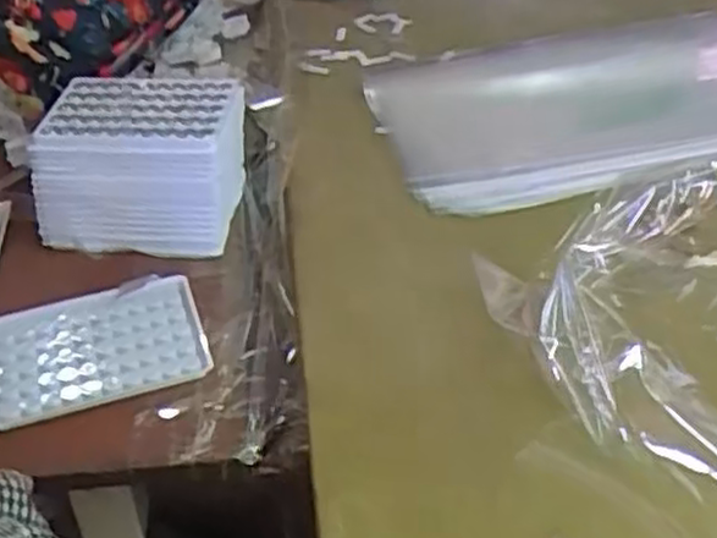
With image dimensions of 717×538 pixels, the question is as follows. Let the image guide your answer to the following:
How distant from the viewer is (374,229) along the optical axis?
1.830ft

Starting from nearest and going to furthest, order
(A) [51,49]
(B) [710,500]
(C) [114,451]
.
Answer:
(B) [710,500] → (C) [114,451] → (A) [51,49]

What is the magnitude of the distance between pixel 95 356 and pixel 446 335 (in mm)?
212

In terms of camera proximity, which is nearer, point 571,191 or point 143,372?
point 143,372

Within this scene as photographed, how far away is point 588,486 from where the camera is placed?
393mm

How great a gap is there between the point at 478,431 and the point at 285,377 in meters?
0.137

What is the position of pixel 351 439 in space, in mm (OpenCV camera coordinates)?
(-4, 83, 433)

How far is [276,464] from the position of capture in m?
0.491

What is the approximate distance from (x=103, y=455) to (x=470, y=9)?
0.526 metres

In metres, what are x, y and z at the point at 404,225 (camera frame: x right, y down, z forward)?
(0.029, -0.027, 0.561)

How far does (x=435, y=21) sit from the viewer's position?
2.658 ft

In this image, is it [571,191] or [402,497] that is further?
[571,191]

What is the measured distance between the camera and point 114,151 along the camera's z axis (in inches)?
22.93

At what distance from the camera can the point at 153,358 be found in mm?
529

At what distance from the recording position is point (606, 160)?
0.598m

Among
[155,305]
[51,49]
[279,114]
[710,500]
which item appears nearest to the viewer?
[710,500]

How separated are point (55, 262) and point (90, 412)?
6.55 inches

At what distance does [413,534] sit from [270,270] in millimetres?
230

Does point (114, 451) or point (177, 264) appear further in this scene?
point (177, 264)

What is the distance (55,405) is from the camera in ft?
1.673

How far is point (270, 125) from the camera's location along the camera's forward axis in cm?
65.9

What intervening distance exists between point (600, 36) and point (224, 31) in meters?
0.368

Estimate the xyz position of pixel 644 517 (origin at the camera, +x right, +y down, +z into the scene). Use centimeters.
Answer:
(12.4, 10.8, 38.4)
